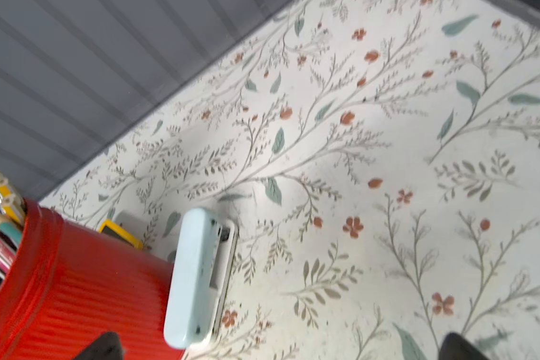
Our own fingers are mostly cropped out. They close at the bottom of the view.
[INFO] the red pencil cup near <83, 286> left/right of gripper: left
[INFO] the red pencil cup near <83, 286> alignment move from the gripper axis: left 129mm, down 74mm
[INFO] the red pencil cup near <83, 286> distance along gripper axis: 96mm
